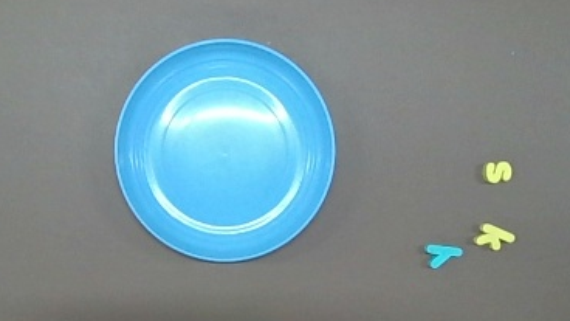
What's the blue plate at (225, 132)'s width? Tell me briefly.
About 19.7 centimeters.
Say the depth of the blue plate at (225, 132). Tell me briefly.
Roughly 55.2 centimeters from the viewpoint.
